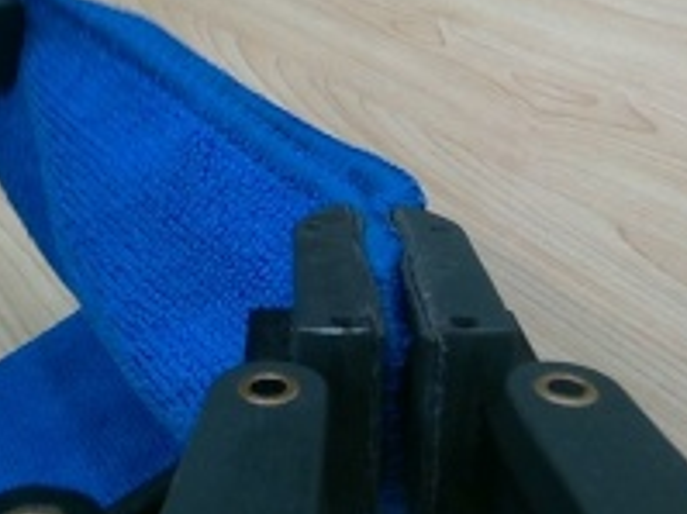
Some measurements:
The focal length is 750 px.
Estimate the depth separation of point (x=322, y=22) relative to point (x=67, y=453).

About 0.155 m further away.

camera to point (x=633, y=18) distance pls

0.322 m.

If I'm looking through this camera, how far away is the blue cloth at (x=146, y=205)?

Roughly 0.129 m from the viewpoint.

How far away from the viewer does point (x=495, y=225) sit?

It's roughly 0.253 m from the lens.

Find the depth of point (x=529, y=84).

Looks like 0.302 m.

